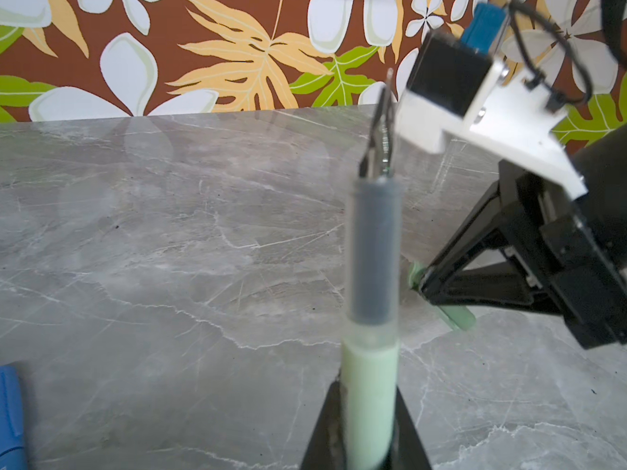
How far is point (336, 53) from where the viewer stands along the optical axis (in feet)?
1.853

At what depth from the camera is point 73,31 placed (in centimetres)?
42.4

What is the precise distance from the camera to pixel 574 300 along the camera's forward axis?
0.118m

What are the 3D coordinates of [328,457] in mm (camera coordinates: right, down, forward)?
(4, 44, 69)

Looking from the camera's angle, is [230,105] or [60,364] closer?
[60,364]

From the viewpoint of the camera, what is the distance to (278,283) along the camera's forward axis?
314 mm

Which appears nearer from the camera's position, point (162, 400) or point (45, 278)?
point (162, 400)

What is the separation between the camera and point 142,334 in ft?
0.894

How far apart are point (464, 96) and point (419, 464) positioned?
129mm

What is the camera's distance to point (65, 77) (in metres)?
0.451

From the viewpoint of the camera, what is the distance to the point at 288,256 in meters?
0.339

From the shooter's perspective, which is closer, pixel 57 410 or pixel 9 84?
pixel 57 410

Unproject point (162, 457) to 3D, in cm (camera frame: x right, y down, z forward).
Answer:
(-9.0, 12.8, 21.8)

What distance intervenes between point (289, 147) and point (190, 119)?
15.8cm

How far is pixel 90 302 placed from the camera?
0.948 feet

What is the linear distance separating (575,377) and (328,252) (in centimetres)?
25.9

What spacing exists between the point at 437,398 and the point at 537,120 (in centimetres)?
20.7
